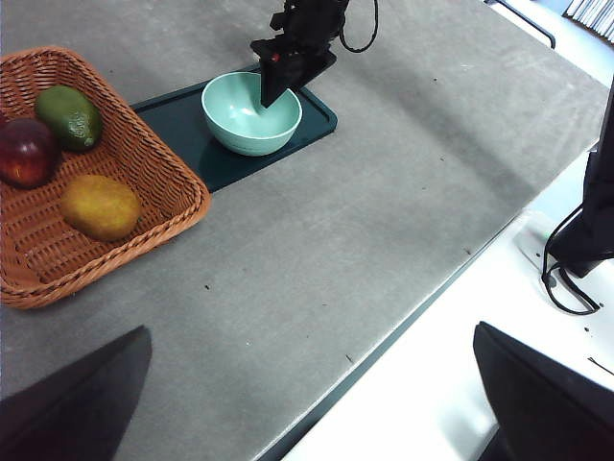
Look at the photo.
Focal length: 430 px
### Give me the fingertip distance to the wicker basket at <177, 183>. Use millimeters. Reply in plain English.
I estimate 353mm.

